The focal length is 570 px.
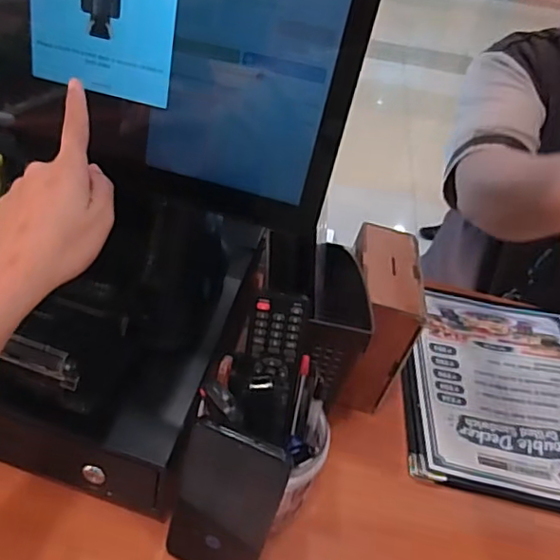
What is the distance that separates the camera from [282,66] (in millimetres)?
383

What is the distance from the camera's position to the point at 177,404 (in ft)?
1.747

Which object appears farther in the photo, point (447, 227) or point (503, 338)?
point (447, 227)

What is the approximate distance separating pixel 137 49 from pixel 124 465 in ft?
1.129

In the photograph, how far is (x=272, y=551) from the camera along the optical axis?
0.534 m

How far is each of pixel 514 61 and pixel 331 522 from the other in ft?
2.037

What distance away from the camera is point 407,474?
2.056 feet

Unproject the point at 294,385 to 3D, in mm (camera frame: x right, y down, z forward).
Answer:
(11, 95, 536)

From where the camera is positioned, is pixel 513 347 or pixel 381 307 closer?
pixel 381 307

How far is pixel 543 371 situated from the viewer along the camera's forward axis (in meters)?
0.780

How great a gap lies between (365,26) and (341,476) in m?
0.430

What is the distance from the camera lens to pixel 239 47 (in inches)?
15.01

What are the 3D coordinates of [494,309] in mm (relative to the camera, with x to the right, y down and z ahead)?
(305, 40, 887)

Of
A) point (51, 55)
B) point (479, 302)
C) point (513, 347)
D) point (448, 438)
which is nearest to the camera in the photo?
point (51, 55)

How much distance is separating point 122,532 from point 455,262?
2.205 feet

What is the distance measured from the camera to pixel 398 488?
61.1 centimetres

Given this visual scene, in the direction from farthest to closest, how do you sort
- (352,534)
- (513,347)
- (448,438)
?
(513,347), (448,438), (352,534)

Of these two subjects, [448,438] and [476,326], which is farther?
[476,326]

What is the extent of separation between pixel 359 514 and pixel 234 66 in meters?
0.433

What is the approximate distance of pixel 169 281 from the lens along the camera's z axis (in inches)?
20.28

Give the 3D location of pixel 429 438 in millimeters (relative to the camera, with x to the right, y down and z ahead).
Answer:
(158, 171, 663)

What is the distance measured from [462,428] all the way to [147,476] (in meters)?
0.374

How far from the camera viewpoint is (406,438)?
0.660 m
